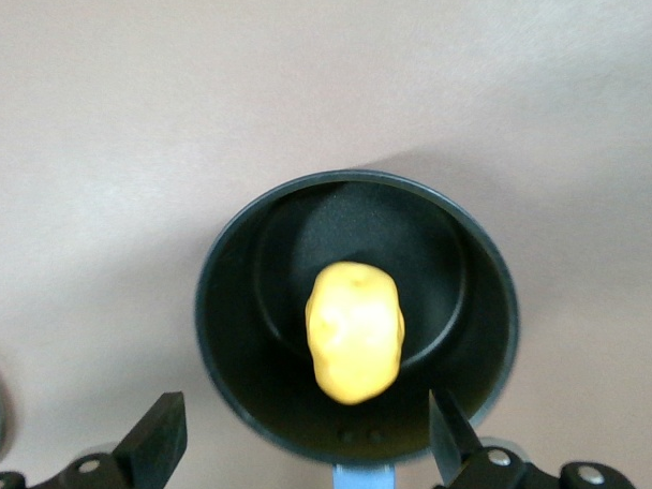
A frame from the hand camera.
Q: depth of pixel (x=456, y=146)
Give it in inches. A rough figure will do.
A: ~11 inches
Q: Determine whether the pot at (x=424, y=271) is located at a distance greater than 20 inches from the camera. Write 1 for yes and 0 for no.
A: 0
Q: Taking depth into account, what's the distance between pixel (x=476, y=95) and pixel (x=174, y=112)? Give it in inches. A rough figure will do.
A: ~8 inches
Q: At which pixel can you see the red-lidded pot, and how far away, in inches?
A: I can't tell, because I don't see any red-lidded pot.
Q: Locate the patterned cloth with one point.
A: This image doesn't seem to have a patterned cloth in it.
